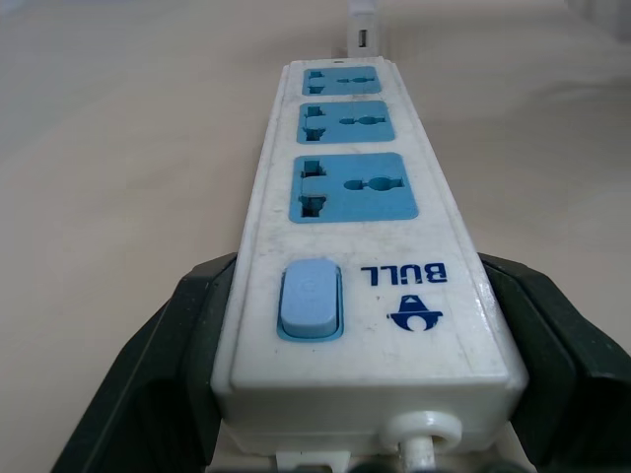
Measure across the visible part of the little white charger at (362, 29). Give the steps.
Physical size ≈ 2.0 cm
Opposite edges: (347, 29), (379, 29)
Size in pixels = 379 − 347 = 32 px
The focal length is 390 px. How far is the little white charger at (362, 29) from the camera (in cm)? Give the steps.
Distance = focal length × physical size / size in pixels = 390 × 2.0 / 32 = 24.4 cm
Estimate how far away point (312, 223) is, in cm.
9.5
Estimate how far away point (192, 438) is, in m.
0.063
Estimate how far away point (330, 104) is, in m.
0.150
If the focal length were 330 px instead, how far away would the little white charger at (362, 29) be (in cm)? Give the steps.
Distance = focal length × physical size / size in pixels = 330 × 2.0 / 32 = 20.6 cm
